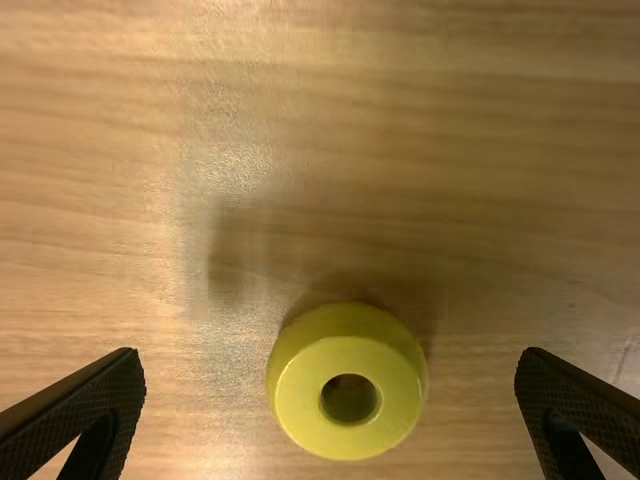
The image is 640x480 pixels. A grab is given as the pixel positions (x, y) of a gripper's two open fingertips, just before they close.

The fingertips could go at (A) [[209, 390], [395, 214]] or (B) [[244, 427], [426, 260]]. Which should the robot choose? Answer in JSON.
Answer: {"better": "B", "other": "slips"}

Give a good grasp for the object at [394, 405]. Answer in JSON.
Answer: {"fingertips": [[237, 370], [453, 354]]}

